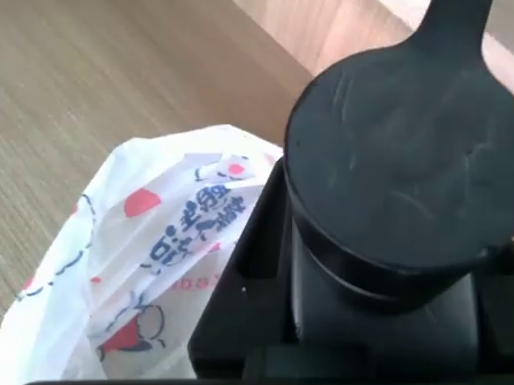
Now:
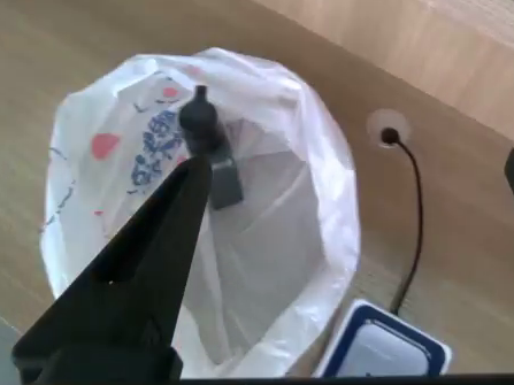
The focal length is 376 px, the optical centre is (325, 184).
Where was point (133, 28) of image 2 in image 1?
[196, 73]
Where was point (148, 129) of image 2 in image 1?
[195, 198]
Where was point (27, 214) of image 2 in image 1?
out of view
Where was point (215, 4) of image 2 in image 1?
[285, 77]
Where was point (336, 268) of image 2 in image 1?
out of view
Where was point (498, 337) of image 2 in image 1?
out of view
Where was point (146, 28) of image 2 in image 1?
[209, 77]
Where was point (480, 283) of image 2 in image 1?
out of view
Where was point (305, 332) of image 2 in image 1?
out of view
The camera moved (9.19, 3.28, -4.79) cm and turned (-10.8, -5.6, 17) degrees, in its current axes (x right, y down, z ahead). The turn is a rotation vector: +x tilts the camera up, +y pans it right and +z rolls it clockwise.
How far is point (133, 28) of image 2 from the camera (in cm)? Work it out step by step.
Same point in image 1: (196, 73)
Lens distortion: small
With the camera's turn undone = (196, 73) rotated by (10.8, 5.6, -17) degrees = (190, 37)
Disparity in x = 190 - 133 = 57 px
Pixels from centre = 190 - 325 = -135 px
Depth = (focal length * move right - pixels from centre * move ahead) / disparity = (376 * 9.19 - (-135) * (-4.79)) / 57 = (3455.44 - 646.65) / 57 = 2808.79 / 57 = 49.3 cm
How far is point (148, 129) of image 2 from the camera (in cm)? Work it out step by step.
Same point in image 1: (195, 198)
Lens distortion: small
With the camera's turn undone = (195, 198) rotated by (10.8, 5.6, -17) degrees = (233, 160)
Disparity in x = 233 - 148 = 85 px
Pixels from centre = 233 - 325 = -92 px
Depth = (focal length * move right - pixels from centre * move ahead) / disparity = (376 * 9.19 - (-92) * (-4.79)) / 85 = (3455.44 - 440.68) / 85 = 3014.76 / 85 = 35.5 cm
